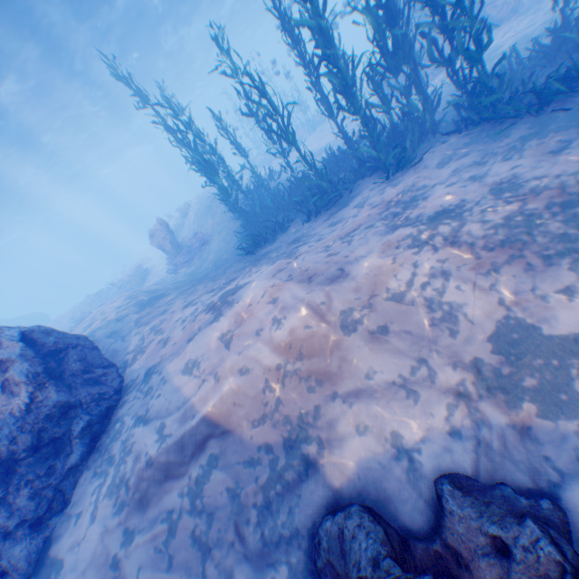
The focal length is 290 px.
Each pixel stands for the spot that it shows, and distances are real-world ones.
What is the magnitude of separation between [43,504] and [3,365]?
8.49 feet

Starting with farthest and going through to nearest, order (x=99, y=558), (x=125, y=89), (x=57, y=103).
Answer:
(x=125, y=89) → (x=57, y=103) → (x=99, y=558)

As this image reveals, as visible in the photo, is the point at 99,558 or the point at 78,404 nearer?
the point at 99,558

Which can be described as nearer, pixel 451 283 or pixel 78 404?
pixel 451 283

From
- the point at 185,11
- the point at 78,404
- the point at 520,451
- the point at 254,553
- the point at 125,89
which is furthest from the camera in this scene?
the point at 125,89

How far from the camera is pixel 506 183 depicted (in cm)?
508

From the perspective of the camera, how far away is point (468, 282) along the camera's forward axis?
4051mm

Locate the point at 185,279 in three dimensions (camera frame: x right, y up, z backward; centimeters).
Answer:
(-470, 47, -1301)

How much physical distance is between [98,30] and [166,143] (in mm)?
52986

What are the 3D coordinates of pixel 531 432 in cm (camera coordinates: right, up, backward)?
(254, -151, -304)

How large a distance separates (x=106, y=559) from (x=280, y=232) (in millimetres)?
9044

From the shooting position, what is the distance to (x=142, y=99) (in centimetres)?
1128

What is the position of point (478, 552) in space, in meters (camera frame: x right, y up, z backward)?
(1.65, -2.30, -2.54)

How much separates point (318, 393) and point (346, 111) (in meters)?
7.47

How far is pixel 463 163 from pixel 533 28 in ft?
30.1

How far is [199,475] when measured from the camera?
4117 millimetres

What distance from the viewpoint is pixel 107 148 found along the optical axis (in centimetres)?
3788

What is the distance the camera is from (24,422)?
505 cm

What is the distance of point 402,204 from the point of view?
6.65 metres

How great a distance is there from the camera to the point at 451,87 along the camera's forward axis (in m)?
11.3

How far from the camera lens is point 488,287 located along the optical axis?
3.91 metres

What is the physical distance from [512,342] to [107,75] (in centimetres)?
3052
